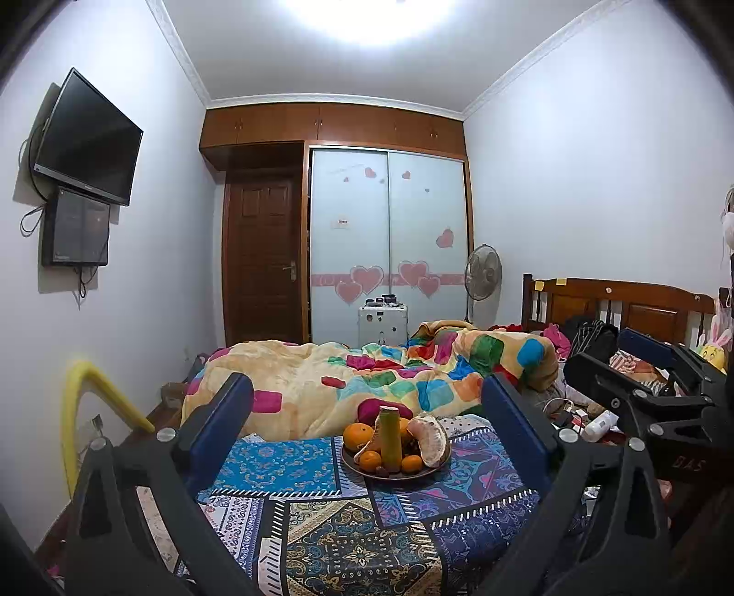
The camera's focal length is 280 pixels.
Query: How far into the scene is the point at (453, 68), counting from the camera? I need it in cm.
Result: The camera is 164.4 cm from the point at (453, 68).
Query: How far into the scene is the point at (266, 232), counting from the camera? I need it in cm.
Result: The camera is 279.4 cm from the point at (266, 232).
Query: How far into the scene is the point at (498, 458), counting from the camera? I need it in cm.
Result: The camera is 40.4 cm from the point at (498, 458).
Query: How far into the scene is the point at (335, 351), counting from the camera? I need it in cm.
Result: The camera is 124.2 cm from the point at (335, 351).
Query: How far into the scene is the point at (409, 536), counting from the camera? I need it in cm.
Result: The camera is 25.4 cm from the point at (409, 536).
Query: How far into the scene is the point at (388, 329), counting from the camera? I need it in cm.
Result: The camera is 205.2 cm from the point at (388, 329).
